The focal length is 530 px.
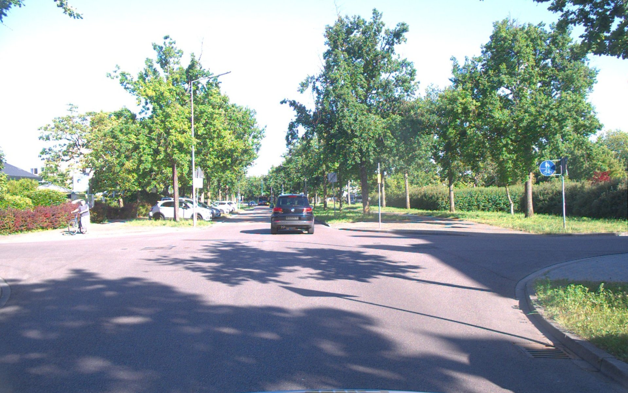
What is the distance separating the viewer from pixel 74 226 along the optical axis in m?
30.6

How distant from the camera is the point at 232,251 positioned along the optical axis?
48.3 ft

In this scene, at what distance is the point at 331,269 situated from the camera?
34.9ft

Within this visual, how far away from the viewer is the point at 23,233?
26152 millimetres

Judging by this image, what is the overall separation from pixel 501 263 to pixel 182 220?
83.7 feet

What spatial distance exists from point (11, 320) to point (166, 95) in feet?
80.5

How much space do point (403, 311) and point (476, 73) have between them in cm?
2231

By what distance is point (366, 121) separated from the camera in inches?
1189

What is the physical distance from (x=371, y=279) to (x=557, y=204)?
3255 cm

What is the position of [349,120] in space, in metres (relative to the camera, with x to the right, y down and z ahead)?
(1.80, -4.06, 30.91)

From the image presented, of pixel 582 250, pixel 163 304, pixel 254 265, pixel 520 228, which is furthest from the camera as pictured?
pixel 520 228

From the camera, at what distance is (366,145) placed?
29.9 meters

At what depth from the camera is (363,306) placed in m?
7.30

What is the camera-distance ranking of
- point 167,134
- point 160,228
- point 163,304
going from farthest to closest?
point 167,134 > point 160,228 > point 163,304

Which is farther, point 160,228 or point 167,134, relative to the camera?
point 167,134

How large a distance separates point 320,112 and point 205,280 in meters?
26.5

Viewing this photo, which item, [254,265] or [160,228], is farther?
[160,228]

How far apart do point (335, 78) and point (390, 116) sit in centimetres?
391

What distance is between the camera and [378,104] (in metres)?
33.6

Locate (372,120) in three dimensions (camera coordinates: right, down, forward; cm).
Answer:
(310, -403, 3065)

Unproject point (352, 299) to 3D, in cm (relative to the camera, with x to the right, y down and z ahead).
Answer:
(49, 148, 774)

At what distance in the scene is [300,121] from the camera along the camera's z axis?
35287mm

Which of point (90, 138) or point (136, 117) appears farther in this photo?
point (90, 138)
